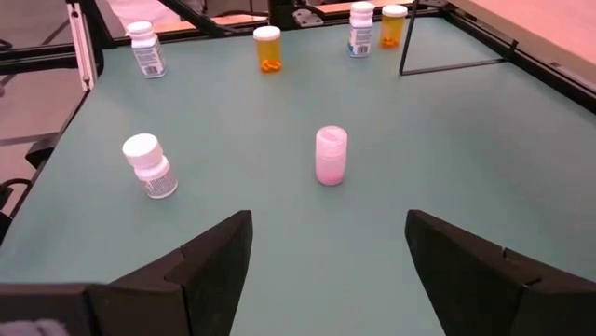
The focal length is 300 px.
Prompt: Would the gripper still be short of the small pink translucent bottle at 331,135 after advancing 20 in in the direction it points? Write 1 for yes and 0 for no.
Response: 0

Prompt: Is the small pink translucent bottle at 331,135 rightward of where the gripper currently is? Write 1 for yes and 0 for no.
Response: 1

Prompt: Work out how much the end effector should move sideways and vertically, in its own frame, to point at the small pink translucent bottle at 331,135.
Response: right: 0.9 in; down: 0.8 in

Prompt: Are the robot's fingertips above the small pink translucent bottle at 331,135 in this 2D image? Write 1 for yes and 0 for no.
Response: 0

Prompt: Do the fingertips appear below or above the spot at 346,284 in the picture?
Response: above

